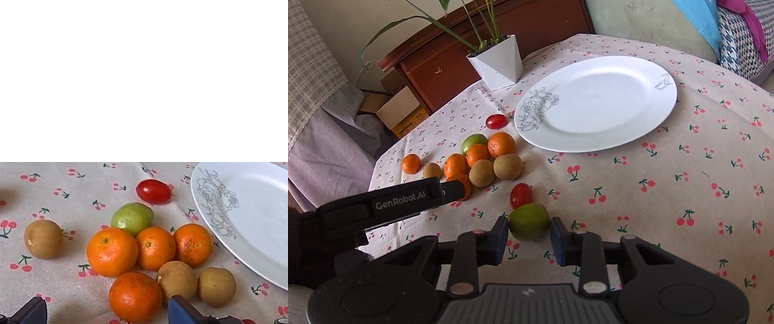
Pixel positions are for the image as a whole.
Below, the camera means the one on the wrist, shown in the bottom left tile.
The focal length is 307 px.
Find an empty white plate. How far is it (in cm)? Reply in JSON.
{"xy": [277, 229], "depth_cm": 26.8}
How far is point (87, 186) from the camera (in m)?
0.27
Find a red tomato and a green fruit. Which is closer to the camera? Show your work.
Red tomato: pixel (153, 190), depth ≈ 25.8 cm
Green fruit: pixel (132, 218), depth ≈ 21.6 cm
Depths: 21.6 < 25.8
Closer to the camera: green fruit
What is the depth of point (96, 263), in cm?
19.1
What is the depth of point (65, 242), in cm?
21.7
